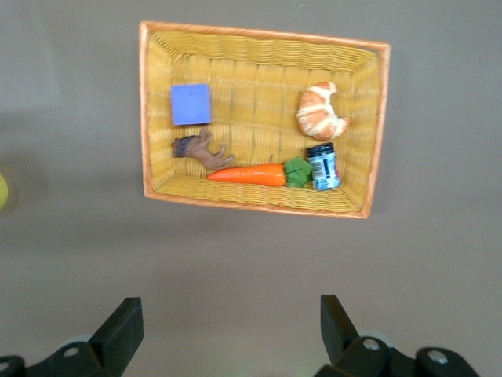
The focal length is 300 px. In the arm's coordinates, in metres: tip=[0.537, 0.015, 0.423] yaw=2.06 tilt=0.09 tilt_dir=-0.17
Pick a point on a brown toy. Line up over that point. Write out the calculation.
Brown toy: at (200, 150)
Going straight down, the gripper lands at: (257, 181)
Offset right in the picture: about -0.100 m
Offset up in the picture: about 0.057 m
Picture right, in the arm's axes = (cos(yaw), sin(yaw)) = (cos(2.06), sin(2.06)) = (-0.470, 0.883)
Picture up, in the arm's axes = (-sin(yaw), cos(yaw)) = (-0.883, -0.470)
Move = offset right * picture right + offset up * picture up = -0.100 * (-0.470, 0.883) + 0.057 * (-0.883, -0.470) = (-0.003, -0.115) m
Target = tip + move = (0.537, 0.015) + (-0.003, -0.115) = (0.534, -0.100) m
Length of the move = sqrt((-0.003)^2 + (-0.115)^2) = 0.115 m
Lined up before the move (within 0.02 m)? 0.115 >= 0.02, so no
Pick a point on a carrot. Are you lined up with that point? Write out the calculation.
Carrot: at (247, 175)
Going straight down, the gripper lands at: (257, 181)
Offset right in the picture: about -0.018 m
Offset up in the picture: about 0.011 m
Picture right, in the arm's axes = (cos(yaw), sin(yaw)) = (cos(2.06), sin(2.06)) = (-0.470, 0.883)
Picture up, in the arm's axes = (-sin(yaw), cos(yaw)) = (-0.883, -0.470)
Move = offset right * picture right + offset up * picture up = -0.018 * (-0.470, 0.883) + 0.011 * (-0.883, -0.470) = (-0.001, -0.021) m
Target = tip + move = (0.537, 0.015) + (-0.001, -0.021) = (0.536, -0.006) m
Length of the move = sqrt((-0.001)^2 + (-0.021)^2) = 0.021 m
Lined up (within 0.02 m)? 0.021 >= 0.02, so no
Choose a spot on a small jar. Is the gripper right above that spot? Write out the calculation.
Small jar: at (323, 166)
Going straight down, the gripper lands at: (257, 181)
Offset right in the picture: about 0.113 m
Offset up in the picture: about 0.028 m
Picture right, in the arm's axes = (cos(yaw), sin(yaw)) = (cos(2.06), sin(2.06)) = (-0.470, 0.883)
Picture up, in the arm's axes = (-sin(yaw), cos(yaw)) = (-0.883, -0.470)
Move = offset right * picture right + offset up * picture up = 0.113 * (-0.470, 0.883) + 0.028 * (-0.883, -0.470) = (-0.078, 0.087) m
Target = tip + move = (0.537, 0.015) + (-0.078, 0.087) = (0.459, 0.102) m
Length of the move = sqrt((-0.078)^2 + 0.087^2) = 0.117 m
Lined up (within 0.02 m)? 0.117 >= 0.02, so no
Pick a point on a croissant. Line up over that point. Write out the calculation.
Croissant: at (321, 112)
Going straight down, the gripper lands at: (257, 181)
Offset right in the picture: about 0.109 m
Offset up in the picture: about 0.118 m
Picture right, in the arm's axes = (cos(yaw), sin(yaw)) = (cos(2.06), sin(2.06)) = (-0.470, 0.883)
Picture up, in the arm's axes = (-sin(yaw), cos(yaw)) = (-0.883, -0.470)
Move = offset right * picture right + offset up * picture up = 0.109 * (-0.470, 0.883) + 0.118 * (-0.883, -0.470) = (-0.155, 0.041) m
Target = tip + move = (0.537, 0.015) + (-0.155, 0.041) = (0.382, 0.056) m
Length of the move = sqrt((-0.155)^2 + 0.041^2) = 0.160 m
Lined up before the move (within 0.02 m)? 0.160 >= 0.02, so no
